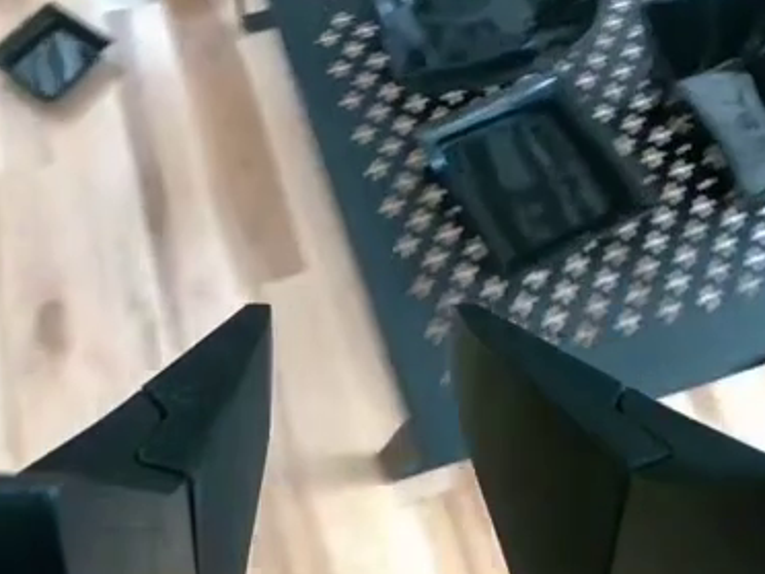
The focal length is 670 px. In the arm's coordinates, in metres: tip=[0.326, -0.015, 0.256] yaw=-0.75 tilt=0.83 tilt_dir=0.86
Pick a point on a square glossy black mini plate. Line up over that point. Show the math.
Square glossy black mini plate: pixel (44, 56)
Where the gripper would land: (352, 484)
Error right in the picture ≈ -0.201 m
Error up in the picture ≈ 0.265 m
Picture right, in the arm's axes = (cos(yaw), sin(yaw)) = (cos(-0.75), sin(-0.75)) = (0.732, -0.682)
Picture up, in the arm's axes = (-sin(yaw), cos(yaw)) = (0.682, 0.732)
Move = error right × picture right + error up × picture up = -0.201 × (0.732, -0.682) + 0.265 × (0.682, 0.732) = (0.034, 0.331) m
Goal = tip + move = (0.326, -0.015) + (0.034, 0.331) = (0.360, 0.316) m
Distance to move = √(0.034² + 0.331²) = 0.333 m
Already lined up (within 0.02 m)? 0.333 ≥ 0.02, so no
